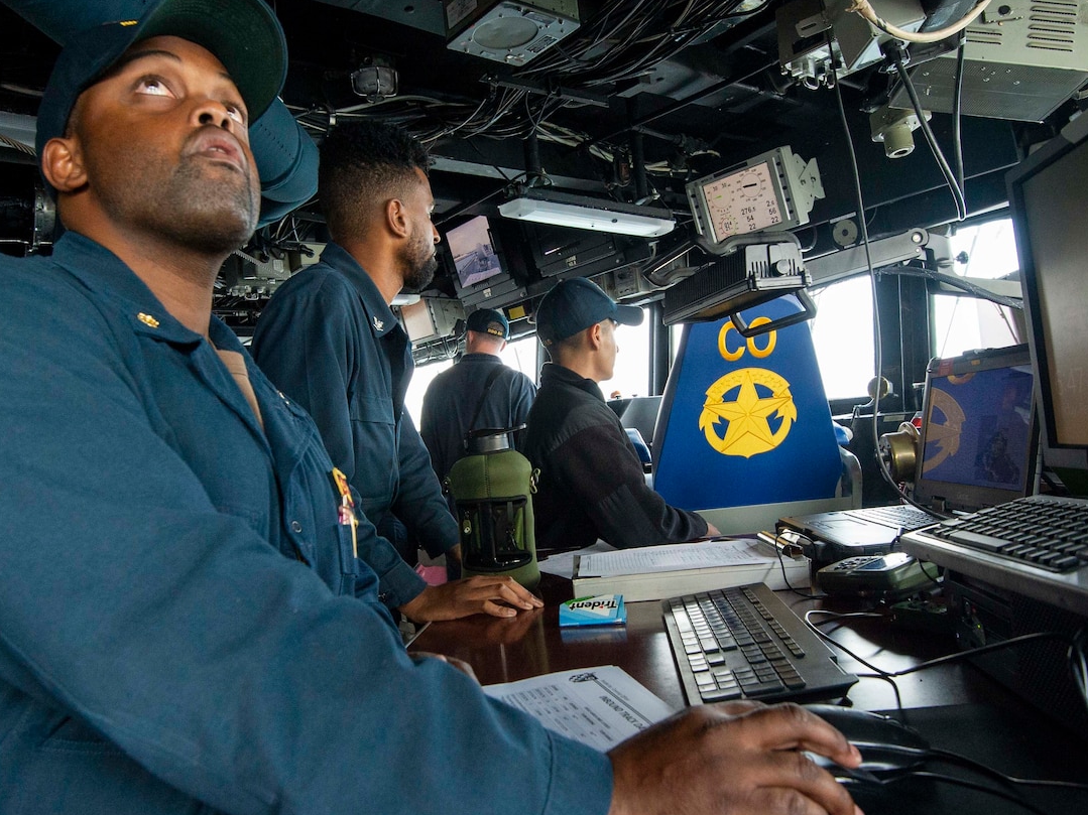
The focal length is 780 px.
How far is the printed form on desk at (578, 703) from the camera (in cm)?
83.1
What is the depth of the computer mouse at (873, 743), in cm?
61.1
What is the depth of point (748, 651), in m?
0.933
